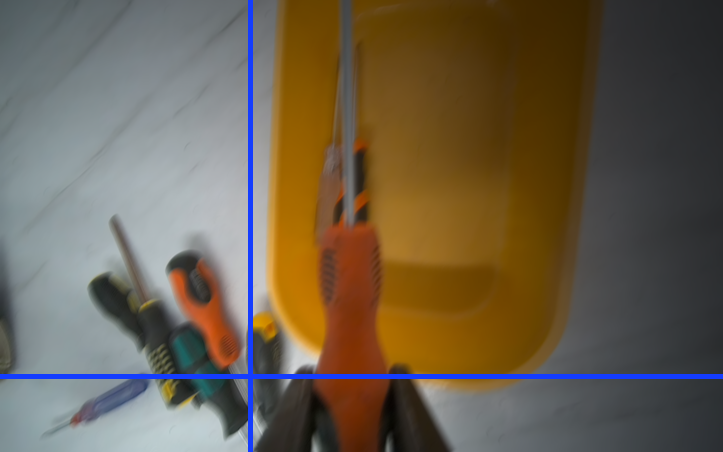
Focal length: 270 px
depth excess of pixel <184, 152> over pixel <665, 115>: 3 inches
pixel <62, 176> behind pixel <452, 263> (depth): 3 inches
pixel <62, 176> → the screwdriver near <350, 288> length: 15 inches
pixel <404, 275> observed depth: 8 inches
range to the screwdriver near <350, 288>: 3 inches
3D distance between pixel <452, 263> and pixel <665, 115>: 6 inches
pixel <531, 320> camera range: 6 inches
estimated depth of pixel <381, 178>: 8 inches
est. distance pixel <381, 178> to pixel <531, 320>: 5 inches
